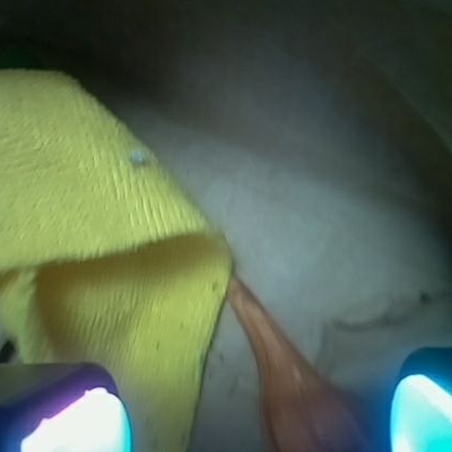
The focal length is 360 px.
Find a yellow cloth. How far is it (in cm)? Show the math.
Location: (43, 201)
Edges: (5, 327), (172, 181)
Size in pixels = sqrt((172 - 5)**2 + (327 - 181)**2) = 222 px
Real size ~ 6.0 cm
Distance = focal length * real size / size in pixels = 360 * 6.0 / 222 = 9.7 cm
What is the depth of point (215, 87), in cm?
12.1
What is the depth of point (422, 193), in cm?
11.5
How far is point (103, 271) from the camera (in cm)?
10.9
